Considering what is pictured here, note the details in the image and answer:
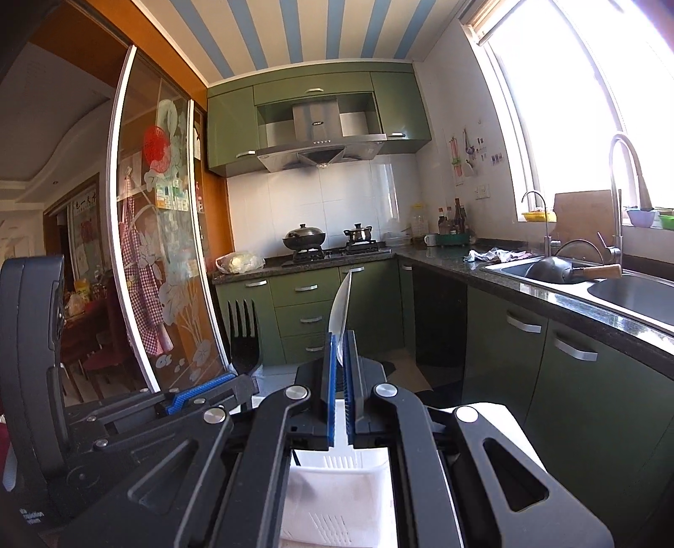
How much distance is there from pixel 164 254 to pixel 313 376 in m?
1.39

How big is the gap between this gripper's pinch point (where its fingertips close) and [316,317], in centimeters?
163.7

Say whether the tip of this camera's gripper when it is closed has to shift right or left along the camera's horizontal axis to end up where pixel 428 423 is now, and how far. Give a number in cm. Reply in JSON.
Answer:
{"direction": "right", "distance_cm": 2.5}

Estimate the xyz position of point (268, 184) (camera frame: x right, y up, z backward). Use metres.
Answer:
(-0.577, 0.811, -2.094)

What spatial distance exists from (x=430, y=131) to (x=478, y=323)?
1641mm

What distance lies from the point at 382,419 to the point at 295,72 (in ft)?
7.39

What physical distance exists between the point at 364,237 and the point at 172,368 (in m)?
1.54

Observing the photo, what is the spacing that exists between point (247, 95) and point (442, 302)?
198.9cm

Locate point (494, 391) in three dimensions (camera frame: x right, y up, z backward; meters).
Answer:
(0.516, -0.367, -0.667)

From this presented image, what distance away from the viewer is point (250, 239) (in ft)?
7.08

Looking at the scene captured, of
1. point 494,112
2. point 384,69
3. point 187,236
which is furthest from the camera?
point 384,69

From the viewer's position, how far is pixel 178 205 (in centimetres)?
132.0

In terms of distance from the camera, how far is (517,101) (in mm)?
917

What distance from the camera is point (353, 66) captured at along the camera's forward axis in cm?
156.7

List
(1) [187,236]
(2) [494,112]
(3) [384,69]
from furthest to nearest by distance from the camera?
1. (3) [384,69]
2. (1) [187,236]
3. (2) [494,112]

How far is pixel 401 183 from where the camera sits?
2.16m

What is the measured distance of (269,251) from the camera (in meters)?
2.18

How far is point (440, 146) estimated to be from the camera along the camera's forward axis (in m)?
1.70

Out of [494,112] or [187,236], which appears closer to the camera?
[494,112]

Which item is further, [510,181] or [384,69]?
[384,69]

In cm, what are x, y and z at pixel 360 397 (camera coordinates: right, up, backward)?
(0.8, -3.8, -7.7)

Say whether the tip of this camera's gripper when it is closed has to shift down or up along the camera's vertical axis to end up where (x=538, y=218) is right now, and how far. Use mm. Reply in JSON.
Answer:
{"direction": "up", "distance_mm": 321}

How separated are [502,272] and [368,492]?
0.82 meters

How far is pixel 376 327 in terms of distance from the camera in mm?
1781

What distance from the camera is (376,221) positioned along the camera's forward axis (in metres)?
2.19

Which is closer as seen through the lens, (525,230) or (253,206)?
(525,230)

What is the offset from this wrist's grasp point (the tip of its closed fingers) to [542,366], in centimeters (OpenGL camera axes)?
(49.0, -17.3, -31.1)
